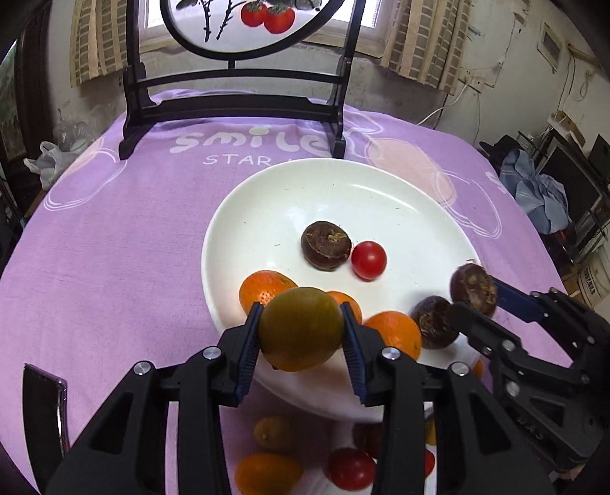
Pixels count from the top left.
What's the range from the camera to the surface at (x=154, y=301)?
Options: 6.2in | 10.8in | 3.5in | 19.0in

6.2in

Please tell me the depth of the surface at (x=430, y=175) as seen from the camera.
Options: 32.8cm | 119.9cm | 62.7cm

32.8cm

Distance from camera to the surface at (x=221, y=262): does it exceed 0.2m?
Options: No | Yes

No

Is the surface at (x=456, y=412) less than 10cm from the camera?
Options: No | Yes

Yes

